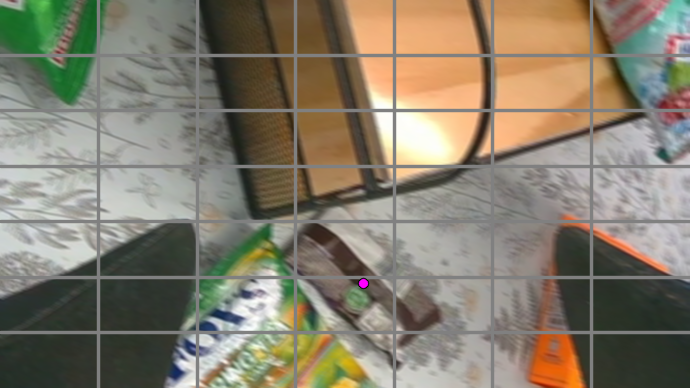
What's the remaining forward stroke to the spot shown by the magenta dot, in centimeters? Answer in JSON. {"estimate_cm": 12.7}
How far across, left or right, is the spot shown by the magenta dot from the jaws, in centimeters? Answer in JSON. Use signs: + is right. {"right_cm": -1.0}
